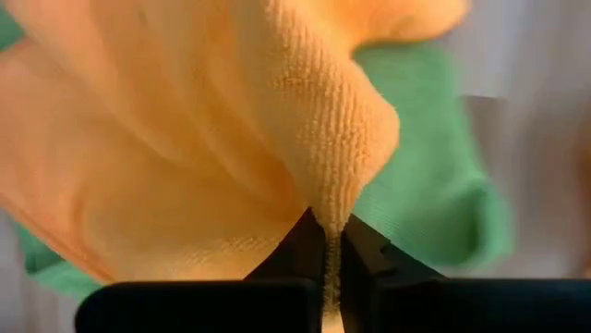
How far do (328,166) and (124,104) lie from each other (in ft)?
0.392

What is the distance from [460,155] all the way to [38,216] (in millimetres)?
229

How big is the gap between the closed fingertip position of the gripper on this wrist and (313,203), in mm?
16

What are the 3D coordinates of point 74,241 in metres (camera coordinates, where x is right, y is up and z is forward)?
(-0.131, -0.043, 0.170)

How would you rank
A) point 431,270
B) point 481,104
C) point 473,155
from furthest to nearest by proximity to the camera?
point 481,104
point 473,155
point 431,270

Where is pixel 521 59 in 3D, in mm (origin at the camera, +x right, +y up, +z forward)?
(122, 60, 165)

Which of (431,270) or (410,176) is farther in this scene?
(410,176)

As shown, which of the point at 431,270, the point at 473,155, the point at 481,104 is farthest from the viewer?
the point at 481,104

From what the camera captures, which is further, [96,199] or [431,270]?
[96,199]

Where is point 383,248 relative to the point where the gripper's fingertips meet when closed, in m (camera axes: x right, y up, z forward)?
(0.009, -0.001, -0.037)

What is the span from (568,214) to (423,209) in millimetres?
101

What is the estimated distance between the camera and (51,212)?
0.543 feet

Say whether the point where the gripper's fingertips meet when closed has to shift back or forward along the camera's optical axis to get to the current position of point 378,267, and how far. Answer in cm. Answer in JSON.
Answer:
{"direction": "back", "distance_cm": 4.6}

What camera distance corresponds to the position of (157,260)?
169 mm

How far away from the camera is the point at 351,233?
0.081m

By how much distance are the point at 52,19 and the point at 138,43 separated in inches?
1.54

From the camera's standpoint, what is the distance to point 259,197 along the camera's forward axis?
159 mm

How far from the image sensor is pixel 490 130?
17.3 centimetres

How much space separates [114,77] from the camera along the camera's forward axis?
0.496ft

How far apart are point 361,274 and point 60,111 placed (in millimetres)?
179

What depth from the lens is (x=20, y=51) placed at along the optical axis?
0.154 meters

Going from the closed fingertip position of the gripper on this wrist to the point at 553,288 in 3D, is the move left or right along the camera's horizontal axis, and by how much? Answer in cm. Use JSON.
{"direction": "right", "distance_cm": 1.9}

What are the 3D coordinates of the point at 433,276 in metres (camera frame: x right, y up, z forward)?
(0.027, -0.022, 0.060)

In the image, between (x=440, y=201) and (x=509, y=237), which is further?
(x=509, y=237)

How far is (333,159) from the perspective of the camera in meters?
0.098

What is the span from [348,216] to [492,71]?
0.448 ft

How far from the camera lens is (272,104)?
0.111 meters
